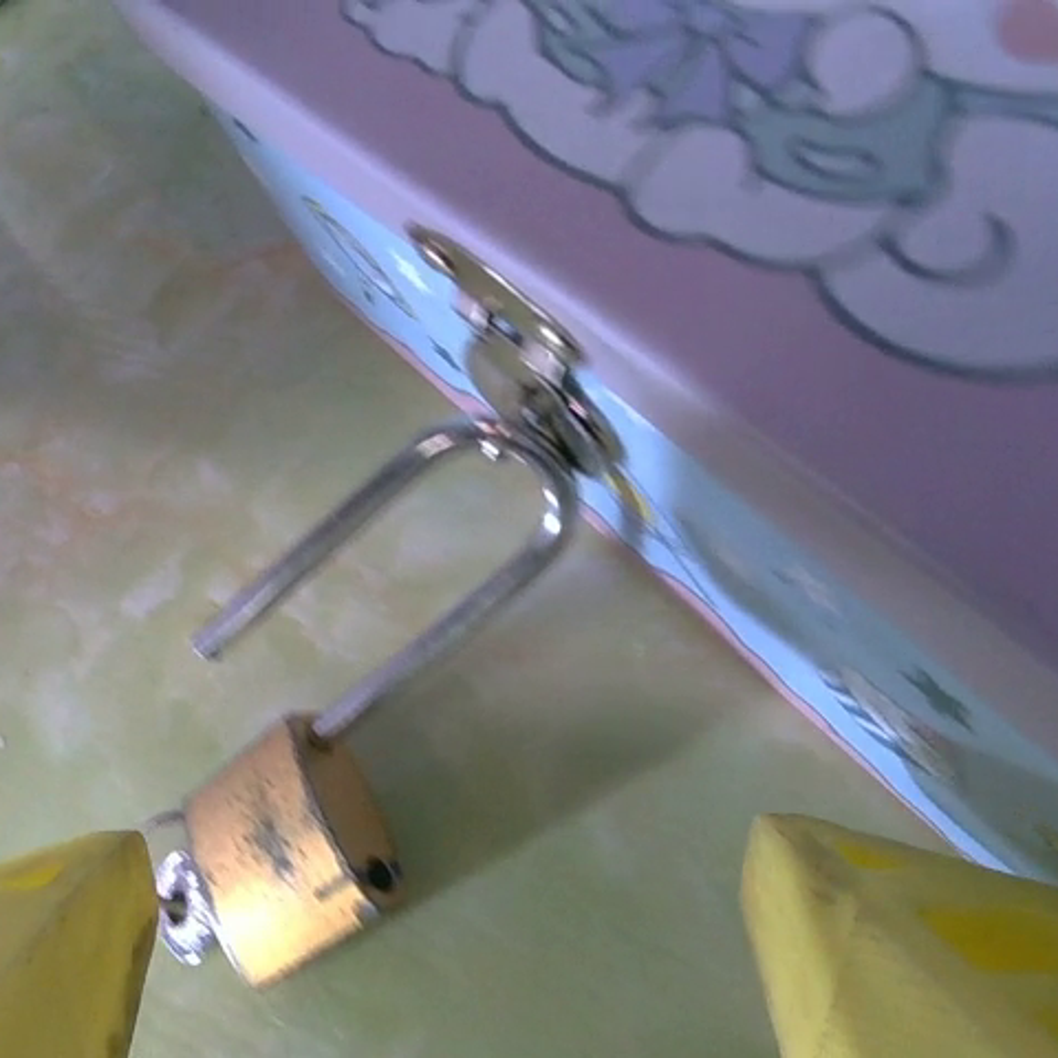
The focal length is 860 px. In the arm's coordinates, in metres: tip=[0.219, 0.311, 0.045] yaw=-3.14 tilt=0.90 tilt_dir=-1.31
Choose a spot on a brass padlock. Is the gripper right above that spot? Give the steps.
Brass padlock: at (285, 869)
Spot straight below the gripper: (520, 877)
Gap right in the picture ~ -0.028 m
Gap up in the picture ~ 0.001 m
Picture right, in the arm's axes = (cos(yaw), sin(yaw)) = (cos(-3.14), sin(-3.14)) = (-1.000, -0.002)
Picture up, in the arm's axes = (-sin(yaw), cos(yaw)) = (0.002, -1.000)
Move = gap right * picture right + gap up * picture up = -0.028 * (-1.000, -0.002) + 0.001 * (0.002, -1.000) = (0.028, -0.001) m
Target = tip + move = (0.219, 0.311) + (0.028, -0.001) = (0.247, 0.310) m
Length of the move = sqrt(0.028**2 + (-0.001)**2) = 0.028 m
Lined up (within 0.02 m)? 0.028 >= 0.02, so no
